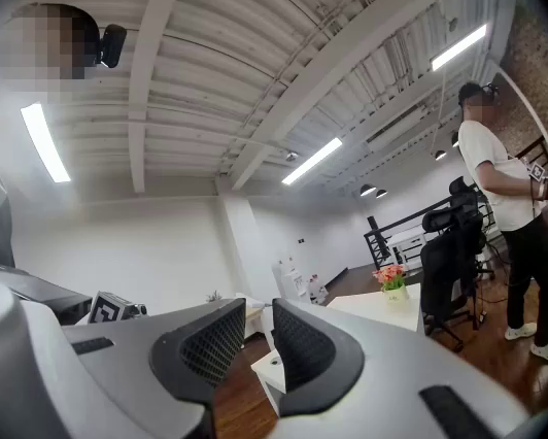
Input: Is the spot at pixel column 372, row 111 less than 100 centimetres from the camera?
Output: No
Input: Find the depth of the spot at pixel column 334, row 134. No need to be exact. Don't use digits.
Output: Two hundred eighty-four centimetres
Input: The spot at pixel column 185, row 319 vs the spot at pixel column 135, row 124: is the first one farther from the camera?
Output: No
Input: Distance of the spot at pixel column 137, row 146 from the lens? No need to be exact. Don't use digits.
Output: One hundred eighteen centimetres
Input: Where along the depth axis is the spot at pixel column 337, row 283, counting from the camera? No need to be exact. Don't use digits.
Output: Three hundred sixty-four centimetres
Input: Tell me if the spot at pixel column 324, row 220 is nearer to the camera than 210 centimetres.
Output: No
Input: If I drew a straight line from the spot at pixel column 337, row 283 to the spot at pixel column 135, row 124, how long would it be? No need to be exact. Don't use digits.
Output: Four hundred sixty-three centimetres
